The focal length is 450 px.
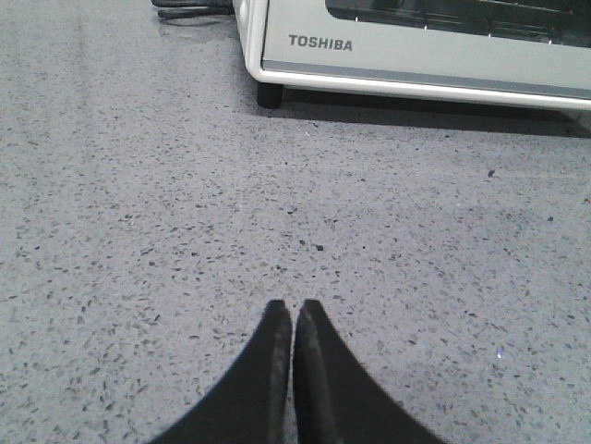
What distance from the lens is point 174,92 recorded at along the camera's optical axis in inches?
12.80

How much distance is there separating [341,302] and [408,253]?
0.05m

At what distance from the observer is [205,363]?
154 mm

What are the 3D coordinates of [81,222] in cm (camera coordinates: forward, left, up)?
(20.2, 9.4, -0.8)

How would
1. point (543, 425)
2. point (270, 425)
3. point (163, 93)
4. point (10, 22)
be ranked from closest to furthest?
1. point (270, 425)
2. point (543, 425)
3. point (163, 93)
4. point (10, 22)

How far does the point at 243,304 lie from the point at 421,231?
4.00 inches

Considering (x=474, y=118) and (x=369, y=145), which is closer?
(x=369, y=145)

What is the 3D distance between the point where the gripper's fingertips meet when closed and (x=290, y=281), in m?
0.07

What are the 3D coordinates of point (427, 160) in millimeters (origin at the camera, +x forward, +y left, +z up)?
(292, -84, 28)

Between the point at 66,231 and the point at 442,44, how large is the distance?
0.799 ft

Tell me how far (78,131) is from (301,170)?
0.13 meters

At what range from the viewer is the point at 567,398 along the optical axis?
0.531 feet

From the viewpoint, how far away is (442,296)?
19.4 cm

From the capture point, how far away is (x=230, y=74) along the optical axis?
369mm

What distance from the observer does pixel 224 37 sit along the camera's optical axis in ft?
1.46

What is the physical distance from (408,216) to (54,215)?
0.17 m

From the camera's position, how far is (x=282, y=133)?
0.30 m

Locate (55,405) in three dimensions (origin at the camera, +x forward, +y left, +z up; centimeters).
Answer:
(13.6, 7.1, -6.0)

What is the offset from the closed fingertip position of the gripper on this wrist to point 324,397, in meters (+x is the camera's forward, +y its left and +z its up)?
(-0.044, -0.005, 0.003)

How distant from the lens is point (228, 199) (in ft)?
0.76

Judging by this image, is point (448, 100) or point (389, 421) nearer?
point (389, 421)

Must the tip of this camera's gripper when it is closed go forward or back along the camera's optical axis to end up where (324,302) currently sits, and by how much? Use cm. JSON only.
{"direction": "forward", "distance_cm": 6.7}

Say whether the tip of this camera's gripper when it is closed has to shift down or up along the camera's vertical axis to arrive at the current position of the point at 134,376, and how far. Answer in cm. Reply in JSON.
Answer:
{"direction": "down", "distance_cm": 2.2}

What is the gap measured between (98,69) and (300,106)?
152mm

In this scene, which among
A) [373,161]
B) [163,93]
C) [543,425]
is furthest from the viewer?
[163,93]

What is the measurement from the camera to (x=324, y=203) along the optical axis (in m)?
0.24

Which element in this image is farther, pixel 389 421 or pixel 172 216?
pixel 172 216
